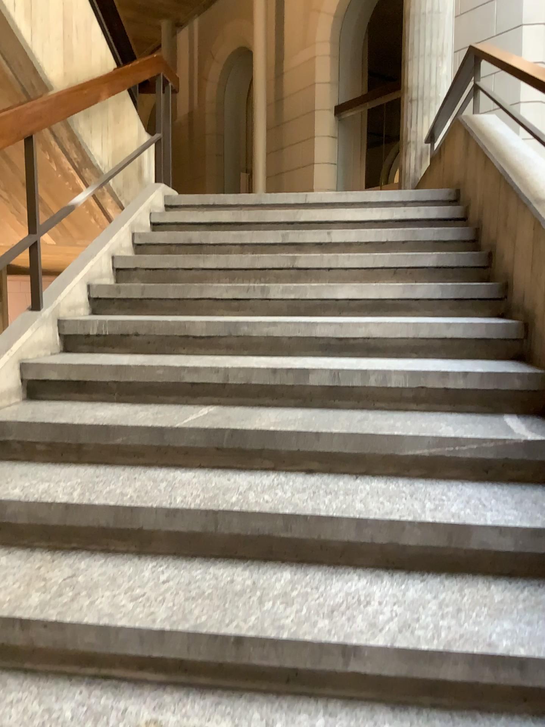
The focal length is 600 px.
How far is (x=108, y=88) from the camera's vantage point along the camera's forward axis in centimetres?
289

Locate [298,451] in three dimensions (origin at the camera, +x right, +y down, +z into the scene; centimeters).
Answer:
(9, 31, 195)

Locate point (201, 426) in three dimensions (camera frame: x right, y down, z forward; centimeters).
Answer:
(-23, 23, 197)

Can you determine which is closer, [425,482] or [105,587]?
[105,587]

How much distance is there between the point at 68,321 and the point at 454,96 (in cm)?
324

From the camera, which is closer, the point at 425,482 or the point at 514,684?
the point at 514,684

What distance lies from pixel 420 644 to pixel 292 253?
246 cm

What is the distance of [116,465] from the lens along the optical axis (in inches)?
76.7

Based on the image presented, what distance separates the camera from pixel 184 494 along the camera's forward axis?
1.73 m

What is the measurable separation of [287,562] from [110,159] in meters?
2.86

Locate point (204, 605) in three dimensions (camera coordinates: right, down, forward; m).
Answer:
(-0.16, 0.58, 1.40)

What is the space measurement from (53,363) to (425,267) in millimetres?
1893

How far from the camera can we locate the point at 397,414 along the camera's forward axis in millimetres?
2064

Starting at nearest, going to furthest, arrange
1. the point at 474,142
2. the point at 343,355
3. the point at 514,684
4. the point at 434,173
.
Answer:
the point at 514,684
the point at 343,355
the point at 474,142
the point at 434,173

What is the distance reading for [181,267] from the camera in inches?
131

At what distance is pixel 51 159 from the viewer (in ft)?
11.3

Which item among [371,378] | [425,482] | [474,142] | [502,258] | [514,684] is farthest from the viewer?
[474,142]

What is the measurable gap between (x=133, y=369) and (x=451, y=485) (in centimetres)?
126

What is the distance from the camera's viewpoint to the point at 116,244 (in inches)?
134

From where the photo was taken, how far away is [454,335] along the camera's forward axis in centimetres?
242

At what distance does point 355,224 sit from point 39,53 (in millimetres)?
1902

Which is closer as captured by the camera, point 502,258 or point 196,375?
point 196,375

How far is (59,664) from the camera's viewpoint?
1402 mm
